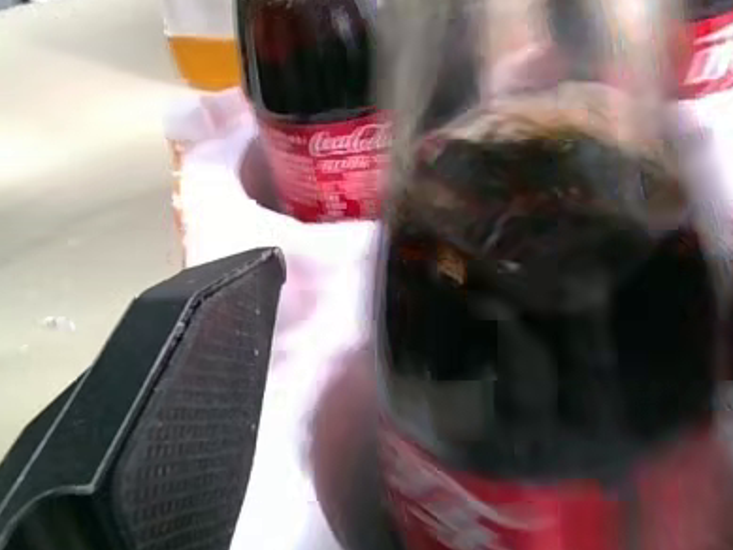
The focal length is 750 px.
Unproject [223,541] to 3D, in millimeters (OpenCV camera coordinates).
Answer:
(-14, 26, 76)

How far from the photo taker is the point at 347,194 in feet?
0.547

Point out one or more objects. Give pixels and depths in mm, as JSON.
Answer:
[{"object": "bottle", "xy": [549, 324], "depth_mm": 82}]

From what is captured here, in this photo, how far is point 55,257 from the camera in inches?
13.05

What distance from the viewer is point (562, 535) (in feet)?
0.285

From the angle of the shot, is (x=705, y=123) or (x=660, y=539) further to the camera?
(x=705, y=123)

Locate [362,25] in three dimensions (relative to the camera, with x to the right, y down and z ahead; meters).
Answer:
(-0.001, -0.053, 0.154)

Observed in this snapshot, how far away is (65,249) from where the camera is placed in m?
0.335

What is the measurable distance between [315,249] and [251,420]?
67mm

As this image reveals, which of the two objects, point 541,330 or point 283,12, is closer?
point 541,330

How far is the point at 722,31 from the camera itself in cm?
16.9

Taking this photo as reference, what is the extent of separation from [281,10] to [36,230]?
0.780 ft

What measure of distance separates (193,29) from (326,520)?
34.6 centimetres

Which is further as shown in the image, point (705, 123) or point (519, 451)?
point (705, 123)

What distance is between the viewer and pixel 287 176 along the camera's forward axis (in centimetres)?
17.3

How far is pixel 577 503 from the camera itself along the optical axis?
0.281ft

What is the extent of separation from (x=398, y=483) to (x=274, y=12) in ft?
0.339

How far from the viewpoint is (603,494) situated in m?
0.086
